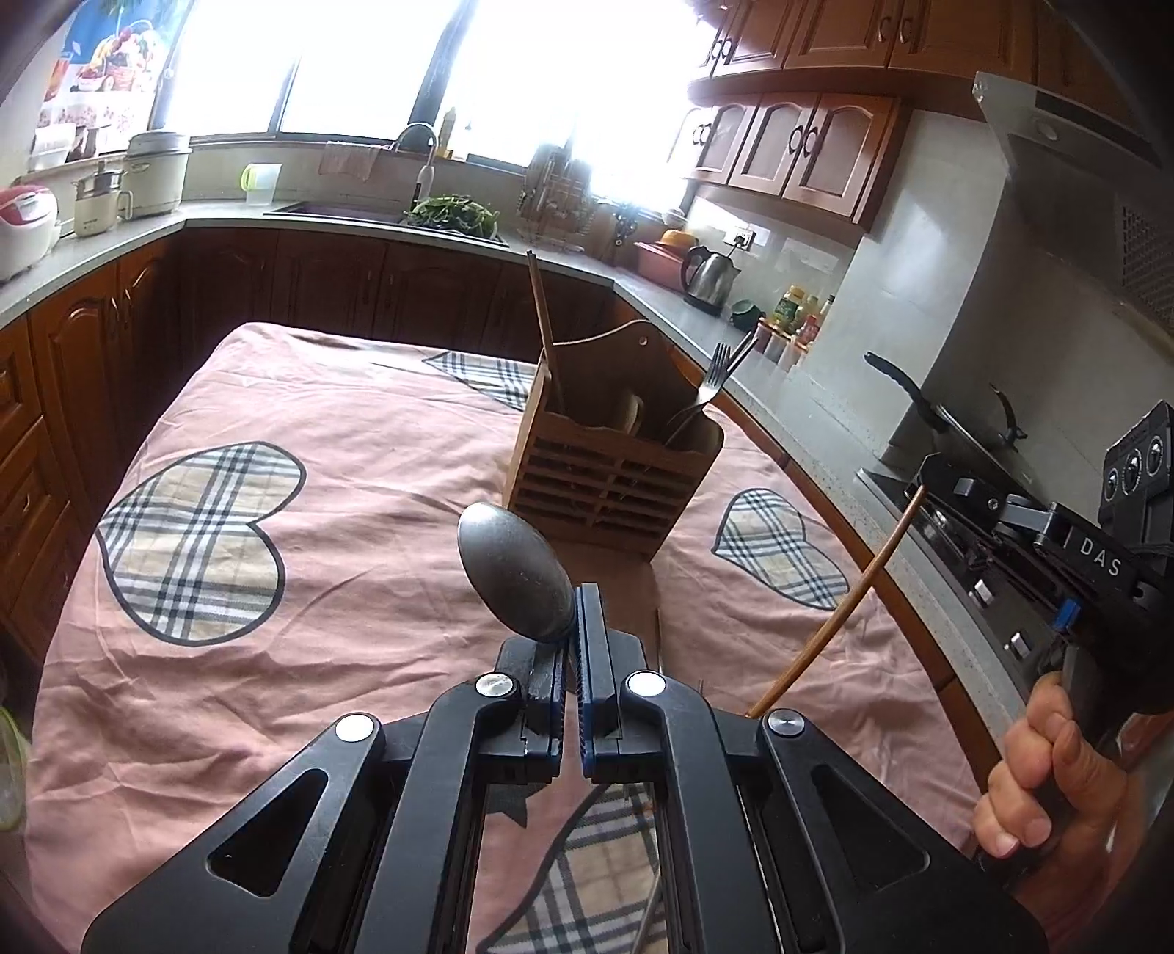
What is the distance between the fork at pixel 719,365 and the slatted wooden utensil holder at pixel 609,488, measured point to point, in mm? 143 mm.
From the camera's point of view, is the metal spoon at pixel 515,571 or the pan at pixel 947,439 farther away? The pan.
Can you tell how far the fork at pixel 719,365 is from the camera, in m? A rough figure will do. 0.36 m.
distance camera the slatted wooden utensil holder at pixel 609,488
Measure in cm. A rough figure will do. 35 cm.
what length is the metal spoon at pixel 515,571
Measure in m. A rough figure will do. 0.04 m.
